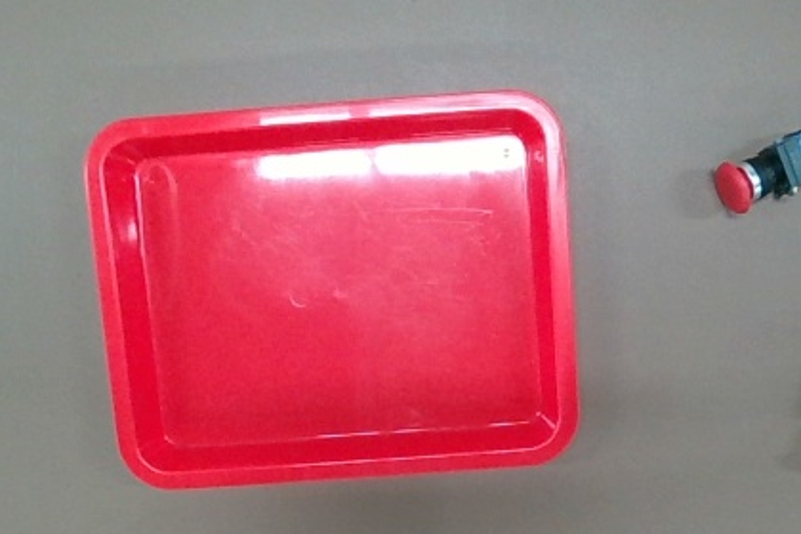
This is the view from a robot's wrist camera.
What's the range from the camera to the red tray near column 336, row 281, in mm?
542 mm.
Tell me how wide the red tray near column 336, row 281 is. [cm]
33.1 cm.
